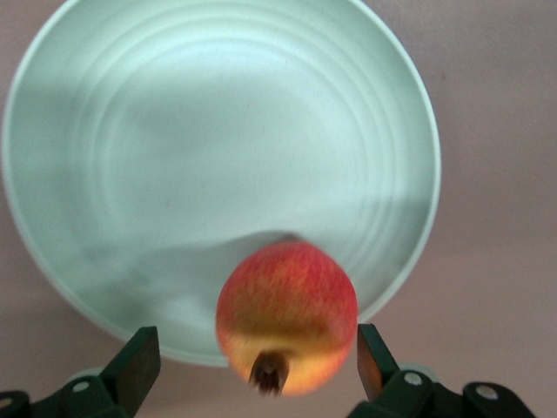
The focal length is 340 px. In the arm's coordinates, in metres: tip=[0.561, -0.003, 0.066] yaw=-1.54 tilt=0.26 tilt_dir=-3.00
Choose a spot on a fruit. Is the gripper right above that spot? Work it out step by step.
Fruit: pixel (287, 313)
Where the gripper would land: (258, 333)
Gap right in the image ≈ 0.013 m
Gap up in the image ≈ 0.015 m
Image right, in the arm's axes = (cos(yaw), sin(yaw)) = (cos(-1.54), sin(-1.54)) = (0.031, -1.000)
Image up, in the arm's axes = (-sin(yaw), cos(yaw)) = (1.000, 0.031)
Move = gap right × image right + gap up × image up = 0.013 × (0.031, -1.000) + 0.015 × (1.000, 0.031) = (0.015, -0.013) m
Goal = tip + move = (0.561, -0.003) + (0.015, -0.013) = (0.576, -0.016) m
Distance to move = √(0.015² + (-0.013)²) = 0.01985 m
Lined up (within 0.02 m)? 0.01985 < 0.02, so yes
